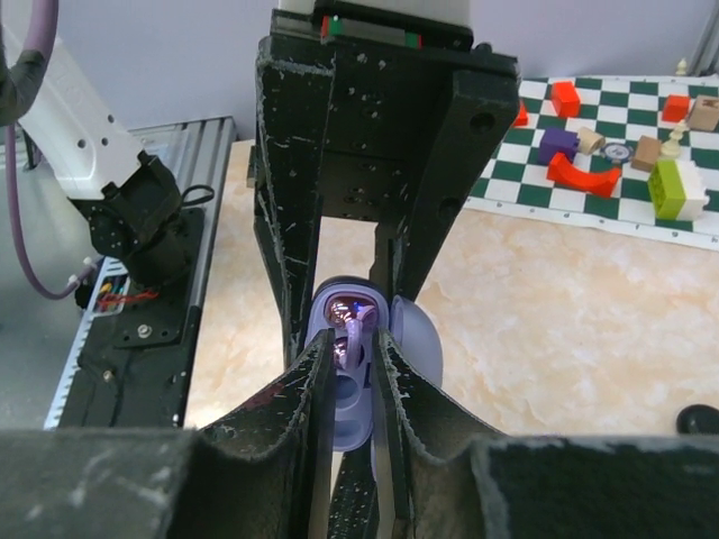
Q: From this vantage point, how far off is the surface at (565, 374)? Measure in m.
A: 0.425 metres
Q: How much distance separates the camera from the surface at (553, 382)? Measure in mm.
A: 422 millimetres
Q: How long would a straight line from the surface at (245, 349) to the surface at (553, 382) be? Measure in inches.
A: 11.4 inches
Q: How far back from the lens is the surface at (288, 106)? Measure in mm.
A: 139 millimetres
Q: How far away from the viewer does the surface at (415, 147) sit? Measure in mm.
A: 171 millimetres
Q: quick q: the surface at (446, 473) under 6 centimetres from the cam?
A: yep
